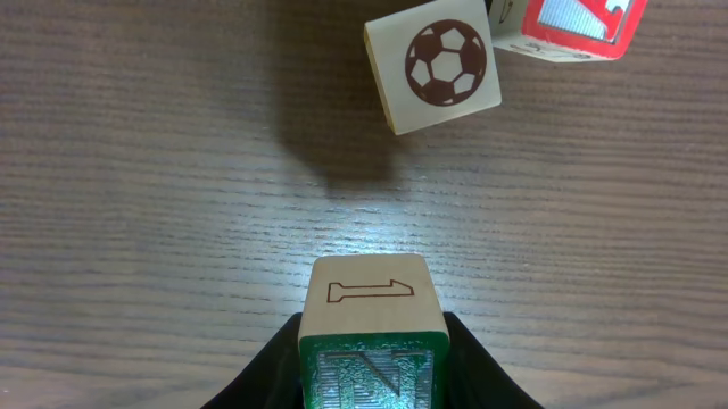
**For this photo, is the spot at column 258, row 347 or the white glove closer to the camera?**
I don't see any white glove in this image.

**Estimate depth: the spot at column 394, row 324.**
Its depth is about 7.3cm.

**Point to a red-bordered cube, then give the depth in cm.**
column 576, row 26, 9.4cm

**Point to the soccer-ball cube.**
column 432, row 69

